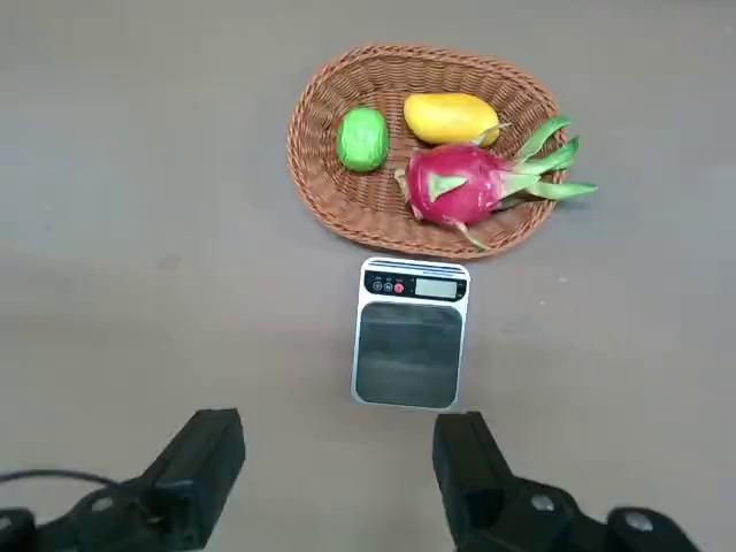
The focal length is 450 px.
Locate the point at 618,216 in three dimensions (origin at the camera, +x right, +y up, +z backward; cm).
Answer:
(33.6, 8.7, -60.2)

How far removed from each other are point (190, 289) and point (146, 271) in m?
0.069

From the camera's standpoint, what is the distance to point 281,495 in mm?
661

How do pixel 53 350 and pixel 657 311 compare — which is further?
pixel 53 350

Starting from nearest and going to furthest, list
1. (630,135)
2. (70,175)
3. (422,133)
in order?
(422,133)
(630,135)
(70,175)

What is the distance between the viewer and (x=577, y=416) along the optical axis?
2.072ft

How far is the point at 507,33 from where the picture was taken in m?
0.585

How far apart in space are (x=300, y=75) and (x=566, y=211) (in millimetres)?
407

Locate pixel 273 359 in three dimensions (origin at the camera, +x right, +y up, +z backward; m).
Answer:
(-0.142, -0.114, -0.642)

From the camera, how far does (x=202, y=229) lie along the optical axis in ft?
2.065

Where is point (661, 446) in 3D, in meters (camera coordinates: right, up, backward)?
(0.415, -0.238, -0.631)

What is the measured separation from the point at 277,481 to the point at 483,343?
0.366 m

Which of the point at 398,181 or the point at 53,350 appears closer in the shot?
the point at 398,181

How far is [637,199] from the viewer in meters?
0.599

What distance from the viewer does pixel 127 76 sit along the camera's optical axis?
0.613 meters

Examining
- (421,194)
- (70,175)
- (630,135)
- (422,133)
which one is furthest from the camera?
(70,175)

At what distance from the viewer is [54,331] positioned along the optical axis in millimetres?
654

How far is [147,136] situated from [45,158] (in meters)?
0.155

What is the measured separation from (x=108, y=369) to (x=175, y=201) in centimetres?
27.0

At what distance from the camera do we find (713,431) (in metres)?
0.625

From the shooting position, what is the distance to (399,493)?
65.3 cm

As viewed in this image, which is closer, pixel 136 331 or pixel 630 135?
pixel 630 135

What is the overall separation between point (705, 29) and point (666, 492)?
63.6 cm
